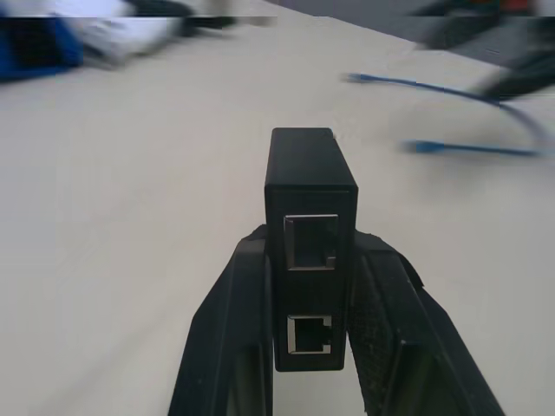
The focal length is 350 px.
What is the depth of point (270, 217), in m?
0.075
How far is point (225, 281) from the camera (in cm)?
7.0
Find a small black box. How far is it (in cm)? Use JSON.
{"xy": [310, 192], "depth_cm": 7.2}
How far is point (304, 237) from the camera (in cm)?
7.6
